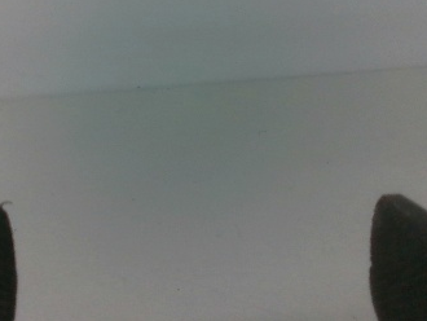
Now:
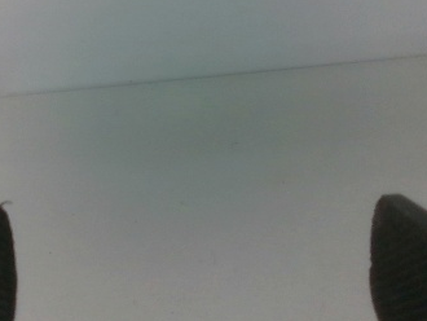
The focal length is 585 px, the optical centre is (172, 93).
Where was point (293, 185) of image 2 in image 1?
[326, 166]
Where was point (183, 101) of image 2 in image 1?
[187, 100]
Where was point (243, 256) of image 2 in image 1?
[266, 233]
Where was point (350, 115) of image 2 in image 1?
[390, 107]
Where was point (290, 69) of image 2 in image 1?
[313, 74]
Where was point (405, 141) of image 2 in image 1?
out of view
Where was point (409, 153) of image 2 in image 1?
out of view
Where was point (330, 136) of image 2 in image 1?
[368, 124]
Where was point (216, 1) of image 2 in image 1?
out of view
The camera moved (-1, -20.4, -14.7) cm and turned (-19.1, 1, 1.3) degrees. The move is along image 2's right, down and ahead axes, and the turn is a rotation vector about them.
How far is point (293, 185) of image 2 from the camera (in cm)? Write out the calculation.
In image 1: (326, 166)
Lens distortion: small
Without the rotation = (326, 166) rotated by (19.1, -1, -1.3) degrees = (317, -35)
Shift in y = -35 - 185 = -220 px
Pixels from centre = -35 - 93 = -128 px
Depth = (focal length * move down - pixels from centre * move ahead) / shift = (585 * (-20.4) - (-128) * (-14.7)) / (-220) = (-11934 - 1881.6) / (-220) = -13815.6 / (-220) = 62.8 cm
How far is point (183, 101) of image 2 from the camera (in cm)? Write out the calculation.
In image 1: (187, 100)
Lens distortion: small
Without the rotation = (187, 100) rotated by (19.1, -1, -1.3) degrees = (175, -102)
Shift in y = -102 - 101 = -203 px
Pixels from centre = -102 - 93 = -195 px
Depth = (focal length * move down - pixels from centre * move ahead) / shift = (585 * (-20.4) - (-195) * (-14.7)) / (-203) = (-11934 - 2866.5) / (-203) = -14800.5 / (-203) = 72.9 cm
